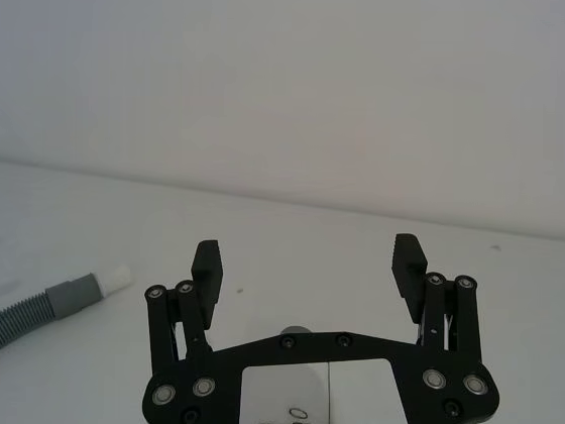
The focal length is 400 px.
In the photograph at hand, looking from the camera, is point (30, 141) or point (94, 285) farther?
point (30, 141)

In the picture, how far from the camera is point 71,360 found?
1.015 ft

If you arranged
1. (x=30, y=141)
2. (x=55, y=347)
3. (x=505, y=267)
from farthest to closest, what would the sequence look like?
(x=30, y=141)
(x=505, y=267)
(x=55, y=347)

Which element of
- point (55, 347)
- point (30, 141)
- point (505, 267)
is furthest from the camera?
point (30, 141)

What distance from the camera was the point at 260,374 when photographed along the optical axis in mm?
111

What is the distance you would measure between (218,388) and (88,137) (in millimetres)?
509

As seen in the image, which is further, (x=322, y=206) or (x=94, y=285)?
(x=322, y=206)

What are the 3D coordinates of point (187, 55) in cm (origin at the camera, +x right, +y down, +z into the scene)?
(-10.7, -17.6, 44.4)

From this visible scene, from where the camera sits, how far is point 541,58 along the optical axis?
35.9 cm

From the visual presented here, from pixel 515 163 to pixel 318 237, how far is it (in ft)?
0.75

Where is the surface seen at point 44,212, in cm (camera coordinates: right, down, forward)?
(-28.4, 0.1, 47.9)

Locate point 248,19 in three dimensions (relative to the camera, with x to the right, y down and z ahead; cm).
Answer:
(-3.5, -19.8, 40.5)

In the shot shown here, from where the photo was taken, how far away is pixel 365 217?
490 mm

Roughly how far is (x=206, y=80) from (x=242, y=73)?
4.6 cm

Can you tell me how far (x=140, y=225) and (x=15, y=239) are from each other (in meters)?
0.13

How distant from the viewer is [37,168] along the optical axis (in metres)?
0.57

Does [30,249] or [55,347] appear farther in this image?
[30,249]

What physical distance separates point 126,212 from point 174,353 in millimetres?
389

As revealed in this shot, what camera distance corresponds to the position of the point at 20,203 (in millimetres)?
492

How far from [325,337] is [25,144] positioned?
588 millimetres

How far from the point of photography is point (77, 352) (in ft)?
1.03

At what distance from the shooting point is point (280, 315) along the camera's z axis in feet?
1.18

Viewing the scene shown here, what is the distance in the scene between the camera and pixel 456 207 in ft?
1.50
